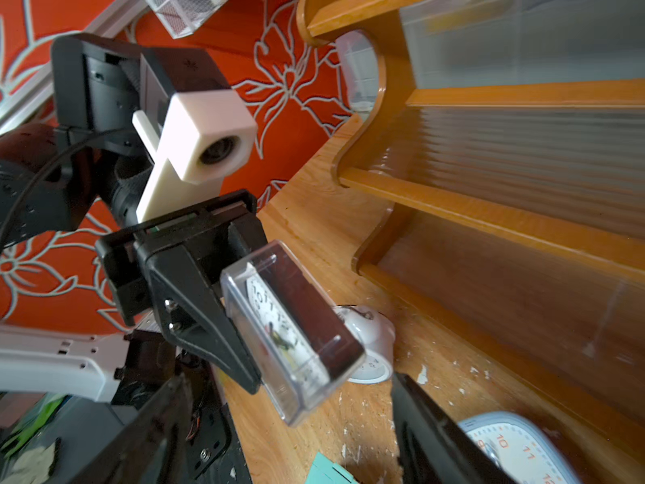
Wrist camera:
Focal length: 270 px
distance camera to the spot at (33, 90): 37 cm
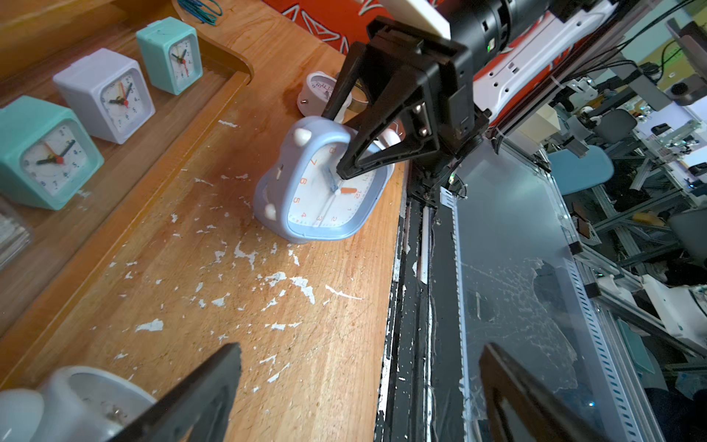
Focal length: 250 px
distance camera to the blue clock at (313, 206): 24 cm
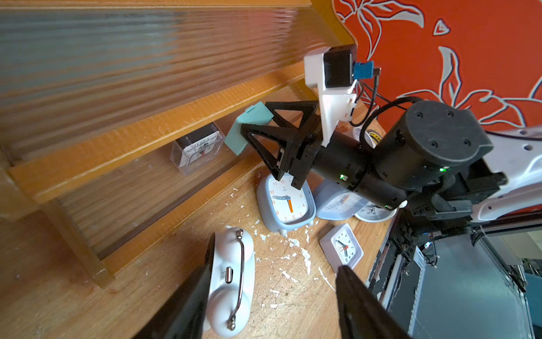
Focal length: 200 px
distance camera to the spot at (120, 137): 13 cm
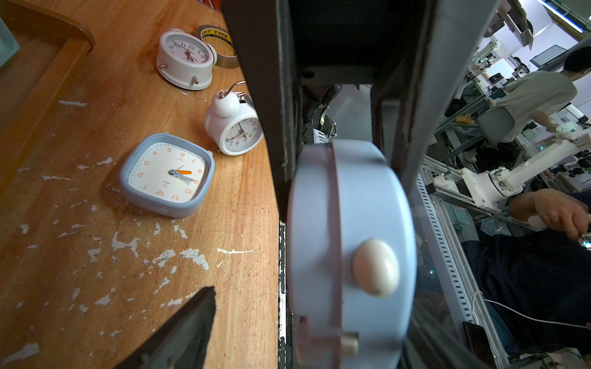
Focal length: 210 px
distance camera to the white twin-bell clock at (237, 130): 31 cm
